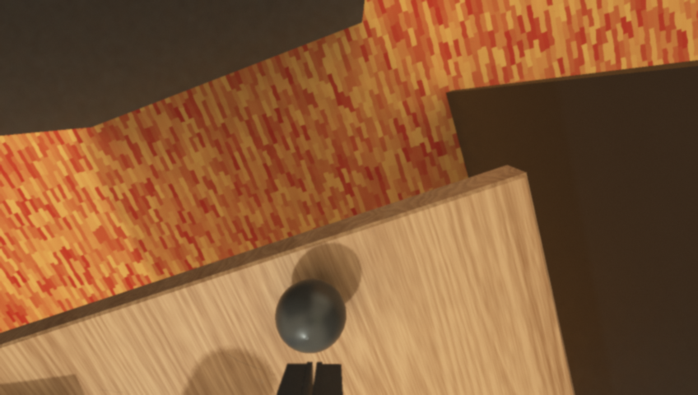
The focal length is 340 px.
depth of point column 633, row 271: 425 mm.
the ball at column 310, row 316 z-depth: 187 mm.
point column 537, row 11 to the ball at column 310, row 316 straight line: 1072 mm.
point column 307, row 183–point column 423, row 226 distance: 865 mm.
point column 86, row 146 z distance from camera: 1034 mm.
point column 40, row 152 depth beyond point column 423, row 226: 826 mm.
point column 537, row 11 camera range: 927 mm.
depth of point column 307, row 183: 1060 mm.
